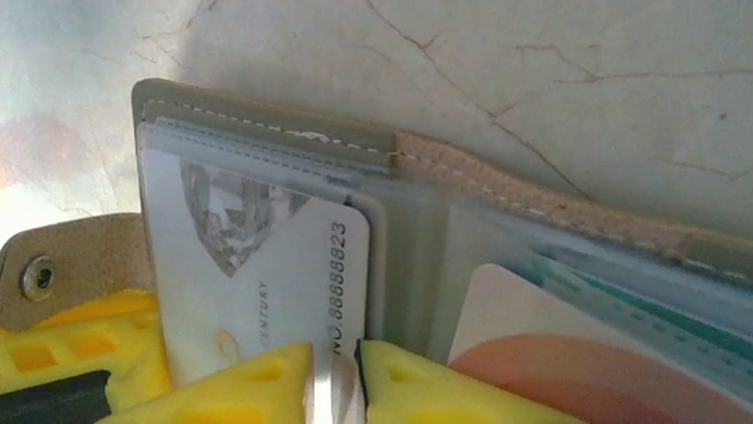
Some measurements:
Would you say the reddish-pink card at <569, 374> is left or right of the gripper? -> Right.
Please report the distance between the fingertips and the teal card at <686, 321>. -> 0.053 metres.
Left or right of the claw is the whitish-grey credit card at <247, 262>? -> Left.
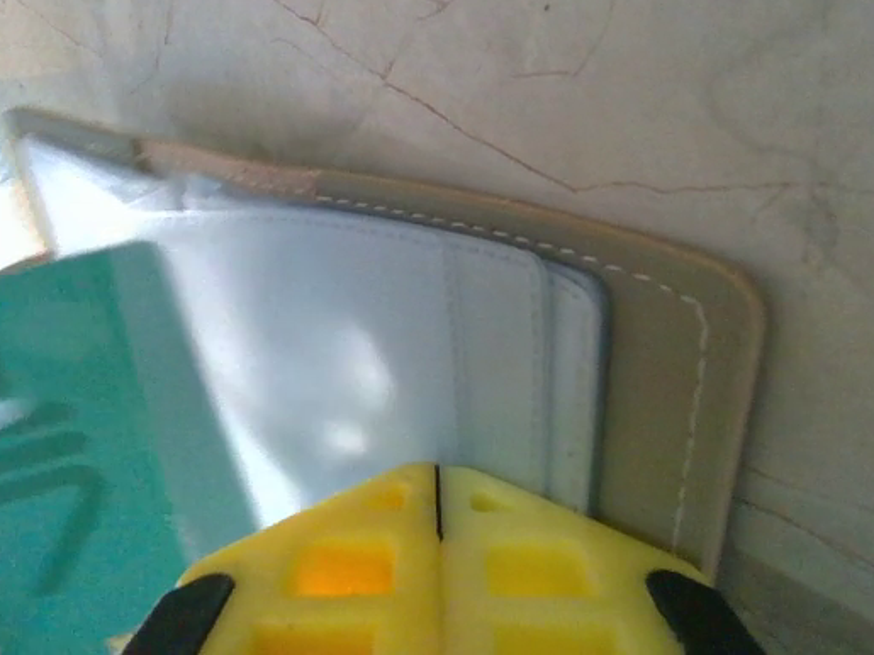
Would you say the teal card at <48, 419> is left or right of the gripper? -> Left.
